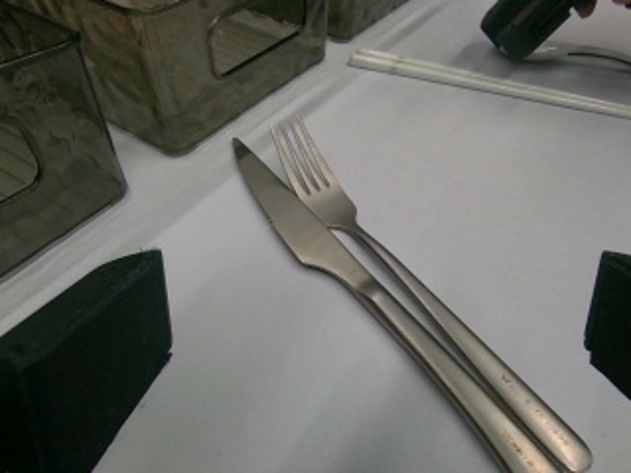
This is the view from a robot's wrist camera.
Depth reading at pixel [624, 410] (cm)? 15.5 centimeters
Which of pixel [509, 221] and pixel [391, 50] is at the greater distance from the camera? pixel [391, 50]
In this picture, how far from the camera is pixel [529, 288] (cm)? 19.0 centimeters
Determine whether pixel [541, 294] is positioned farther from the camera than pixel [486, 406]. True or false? true
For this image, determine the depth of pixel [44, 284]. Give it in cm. 18.4 centimeters
